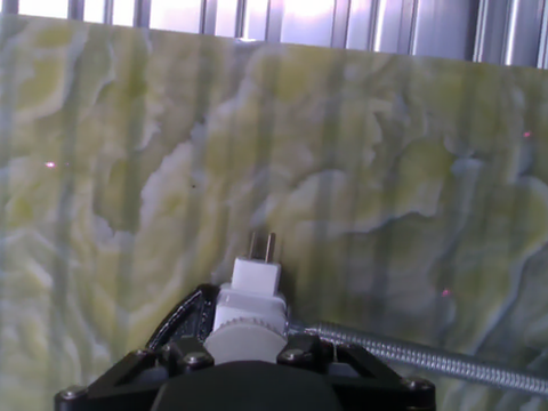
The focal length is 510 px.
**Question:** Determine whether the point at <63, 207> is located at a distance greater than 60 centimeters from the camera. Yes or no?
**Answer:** No.

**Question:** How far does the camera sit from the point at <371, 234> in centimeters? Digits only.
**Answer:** 32.4

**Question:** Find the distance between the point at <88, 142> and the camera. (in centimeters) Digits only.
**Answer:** 31.4

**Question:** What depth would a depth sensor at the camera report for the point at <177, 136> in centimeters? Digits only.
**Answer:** 31.6

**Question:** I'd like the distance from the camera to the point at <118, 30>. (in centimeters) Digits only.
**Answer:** 30.9

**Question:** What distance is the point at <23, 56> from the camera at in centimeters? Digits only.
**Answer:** 30.9

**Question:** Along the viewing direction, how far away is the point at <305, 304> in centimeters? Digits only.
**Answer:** 32.7

